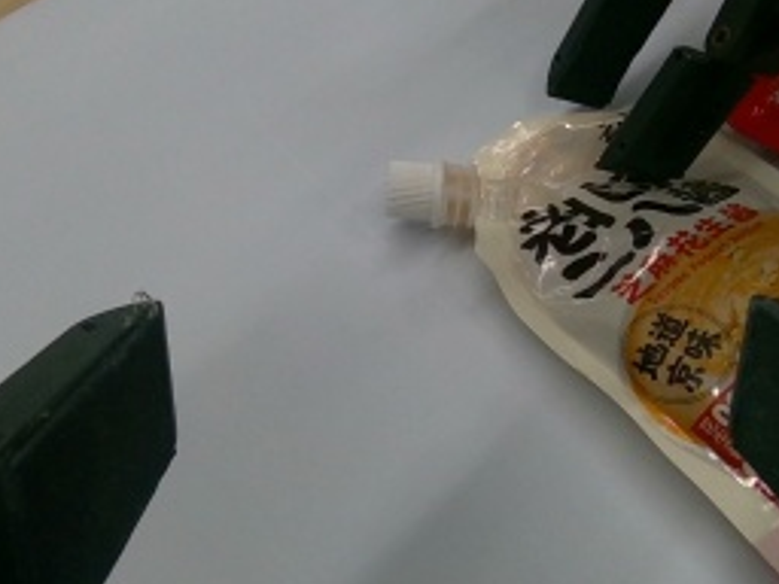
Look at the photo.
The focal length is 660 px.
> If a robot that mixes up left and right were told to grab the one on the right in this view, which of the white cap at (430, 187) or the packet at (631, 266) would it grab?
The white cap.
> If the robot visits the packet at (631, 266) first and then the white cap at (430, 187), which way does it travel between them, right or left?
Left.
